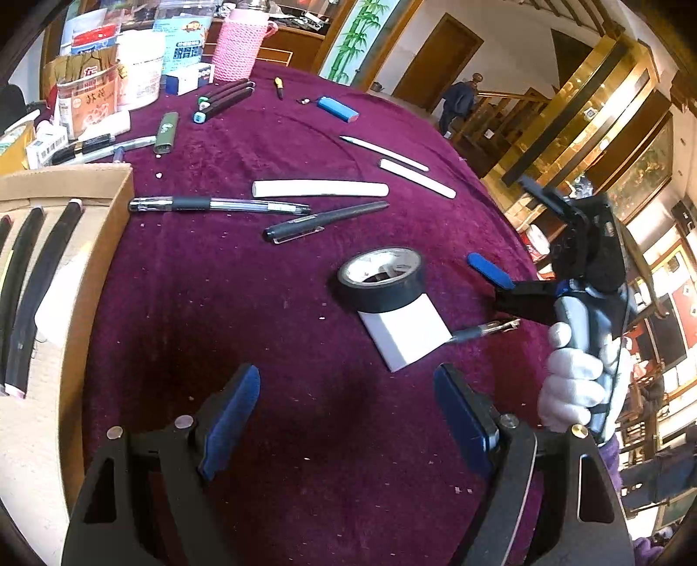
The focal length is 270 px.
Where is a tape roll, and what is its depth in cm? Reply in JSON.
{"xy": [390, 285], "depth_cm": 15.8}
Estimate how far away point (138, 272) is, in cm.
13.2
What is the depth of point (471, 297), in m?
0.257
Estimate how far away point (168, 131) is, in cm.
19.2
